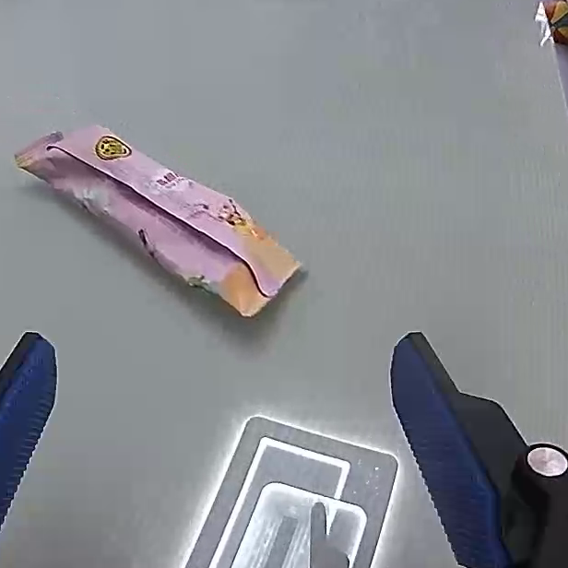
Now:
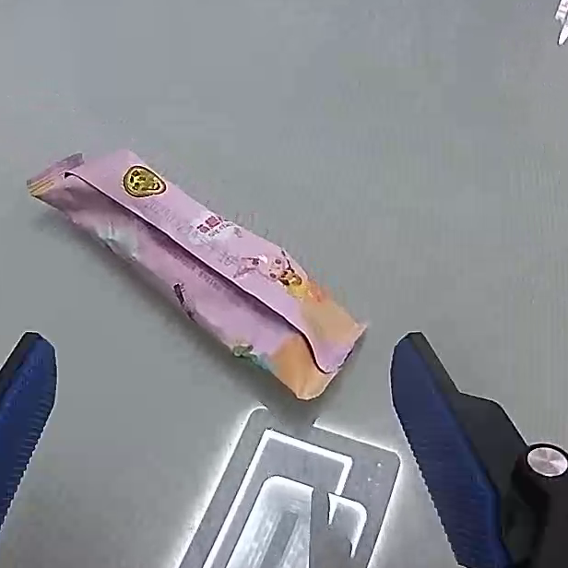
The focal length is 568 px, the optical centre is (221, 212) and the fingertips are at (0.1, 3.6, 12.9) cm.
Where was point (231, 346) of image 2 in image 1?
[187, 277]
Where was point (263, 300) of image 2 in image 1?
[212, 236]
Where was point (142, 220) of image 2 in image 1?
[112, 179]
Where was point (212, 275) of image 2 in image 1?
[169, 219]
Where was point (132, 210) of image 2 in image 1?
[103, 171]
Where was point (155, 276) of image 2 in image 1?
[123, 225]
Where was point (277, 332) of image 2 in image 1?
[223, 262]
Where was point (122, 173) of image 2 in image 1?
[94, 143]
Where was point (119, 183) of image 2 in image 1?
[92, 150]
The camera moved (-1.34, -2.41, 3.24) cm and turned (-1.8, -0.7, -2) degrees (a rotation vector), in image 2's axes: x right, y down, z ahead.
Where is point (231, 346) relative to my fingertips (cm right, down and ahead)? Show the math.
Match in image 1: (187, 277)
Lens distortion: small
Without the rotation = (187, 277) rotated by (1.8, 0.7, 2) degrees = (192, 258)
Disparity in y = 258 − 346 = -88 px
Pixels from centre = 258 − 212 = 46 px
Depth = (focal length × move down − pixels from centre × move ahead) ÷ disparity = (568 × (-2.41) − 46 × 3.24) ÷ (-88) = (-1368.88 − 149.04) ÷ (-88) = -1517.92 ÷ (-88) = 17.2 cm
Right of the camera = (x − centre x) × depth ÷ focal length = (231 − 221) × 17.2 ÷ 568 = 0.3 cm
Down from the camera = (y − centre y) × depth ÷ focal length = (346 − 212) × 17.2 ÷ 568 = 4.1 cm
From the fingertips = (right, down, depth) − fingertips = (0.3, 4.1, 17.2) − (0.1, 3.6, 12.9) = (0.2, 0.5, 4.3) cm
Would closing now pinch that exact spot? no
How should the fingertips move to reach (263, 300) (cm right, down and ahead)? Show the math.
Match in image 1: (212, 236)
Lens distortion: small
Without the rotation = (212, 236) rotated by (1.8, 0.7, 2) degrees = (218, 218)
Disparity in y = 218 − 300 = -82 px
Pixels from centre = 218 − 212 = 6 px
Depth = (focal length × move down − pixels from centre × move ahead) ÷ disparity = (568 × (-2.41) − 6 × 3.24) ÷ (-82) = (-1368.88 − 19.44) ÷ (-82) = -1388.32 ÷ (-82) = 16.9 cm
Right of the camera = (x − centre x) × depth ÷ focal length = (263 − 221) × 16.9 ÷ 568 = 1.2 cm
Down from the camera = (y − centre y) × depth ÷ focal length = (300 − 212) × 16.9 ÷ 568 = 2.6 cm
From the fingertips = (right, down, depth) − fingertips = (1.2, 2.6, 16.9) − (0.1, 3.6, 12.9) = (1.1, -1.0, 4.0) cm
Would closing now pinch that exact spot? no
